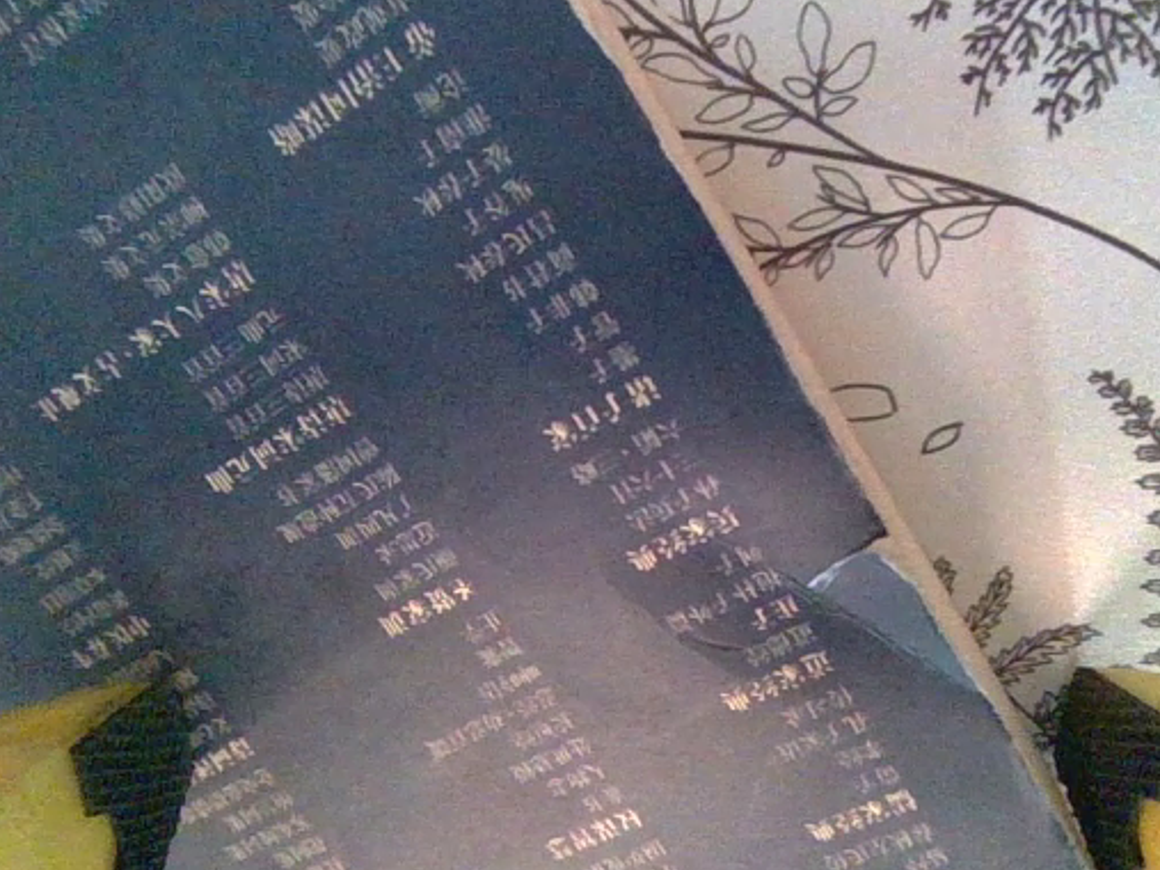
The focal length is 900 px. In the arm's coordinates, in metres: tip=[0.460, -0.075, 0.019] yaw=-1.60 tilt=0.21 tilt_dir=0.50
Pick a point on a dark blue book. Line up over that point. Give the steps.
Dark blue book: at (332, 406)
Where the gripper would land: (624, 720)
Error right in the image ≈ -0.027 m
Error up in the image ≈ 0.034 m
Image right, in the arm's axes = (cos(yaw), sin(yaw)) = (cos(-1.60), sin(-1.60)) = (-0.029, -1.000)
Image up, in the arm's axes = (-sin(yaw), cos(yaw)) = (1.000, -0.029)
Move = error right · image right + error up · image up = -0.027 · (-0.029, -1.000) + 0.034 · (1.000, -0.029) = (0.035, 0.026) m
Goal = tip + move = (0.460, -0.075) + (0.035, 0.026) = (0.495, -0.049) m
Length of the move = √(0.035² + 0.026²) = 0.044 m
Lined up already (within 0.02 m)? 0.044 ≥ 0.02, so no
